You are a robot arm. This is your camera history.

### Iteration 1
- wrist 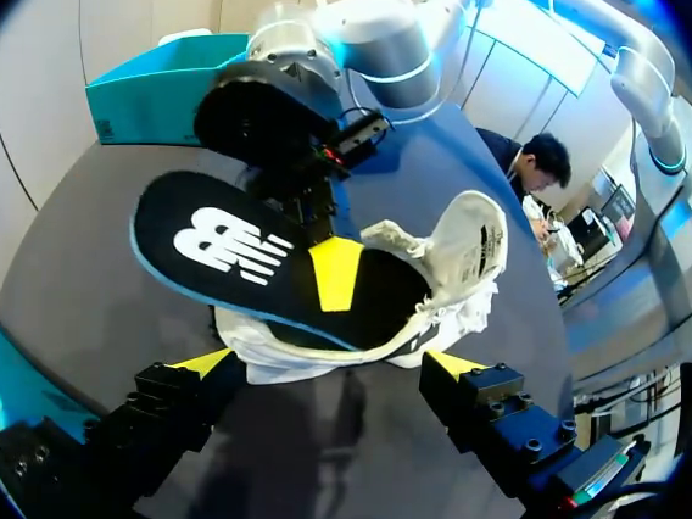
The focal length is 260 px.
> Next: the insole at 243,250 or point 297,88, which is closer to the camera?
insole at 243,250
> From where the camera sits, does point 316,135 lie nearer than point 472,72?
Yep.
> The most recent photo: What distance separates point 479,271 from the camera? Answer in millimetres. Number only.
142

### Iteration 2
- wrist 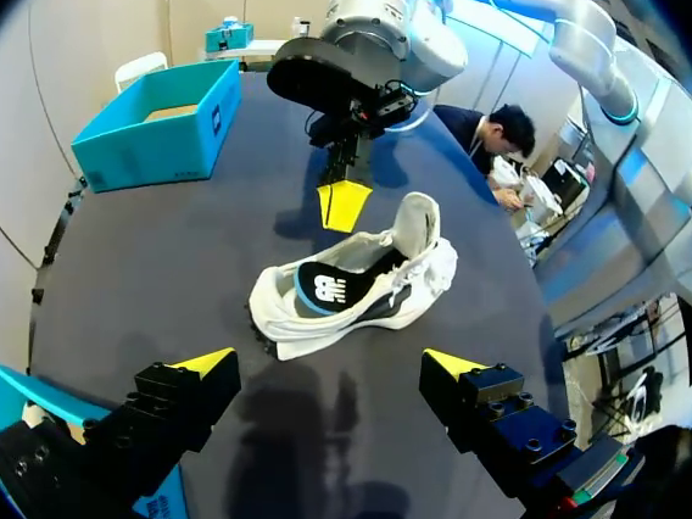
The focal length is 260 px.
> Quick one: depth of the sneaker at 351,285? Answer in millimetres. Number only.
279
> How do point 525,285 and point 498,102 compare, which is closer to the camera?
point 525,285

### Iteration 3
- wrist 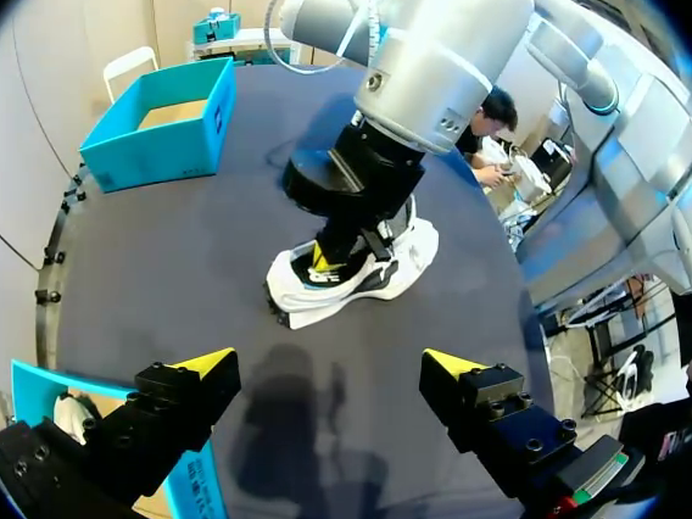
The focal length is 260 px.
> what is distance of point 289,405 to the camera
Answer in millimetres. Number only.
300
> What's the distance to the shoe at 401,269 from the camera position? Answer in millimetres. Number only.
372

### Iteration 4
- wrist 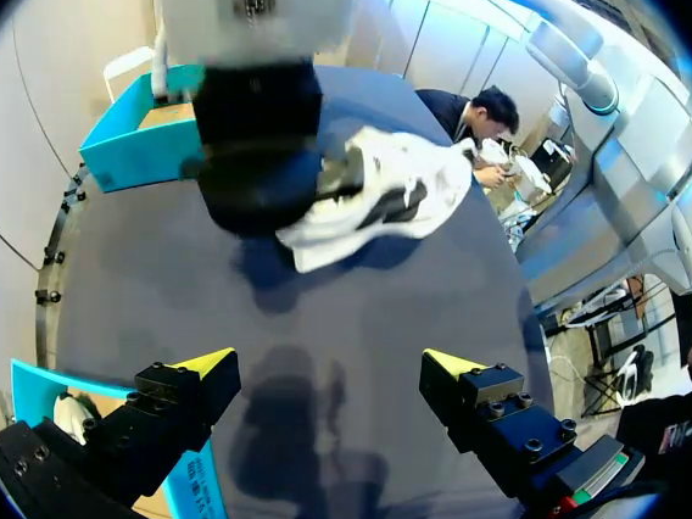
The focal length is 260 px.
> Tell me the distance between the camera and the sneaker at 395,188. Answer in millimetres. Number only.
243
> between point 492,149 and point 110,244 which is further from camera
point 492,149
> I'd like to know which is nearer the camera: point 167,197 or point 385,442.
point 385,442
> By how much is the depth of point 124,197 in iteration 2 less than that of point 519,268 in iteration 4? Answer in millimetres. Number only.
145
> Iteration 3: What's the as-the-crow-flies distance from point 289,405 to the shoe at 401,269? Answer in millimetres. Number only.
248
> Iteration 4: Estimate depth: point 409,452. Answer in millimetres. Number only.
291
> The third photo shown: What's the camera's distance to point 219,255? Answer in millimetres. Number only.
379
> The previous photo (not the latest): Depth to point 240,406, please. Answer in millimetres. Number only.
284
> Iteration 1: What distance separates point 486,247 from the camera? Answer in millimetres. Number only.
141
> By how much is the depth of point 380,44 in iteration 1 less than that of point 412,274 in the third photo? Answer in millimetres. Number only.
202
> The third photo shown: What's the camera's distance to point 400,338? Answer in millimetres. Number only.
375
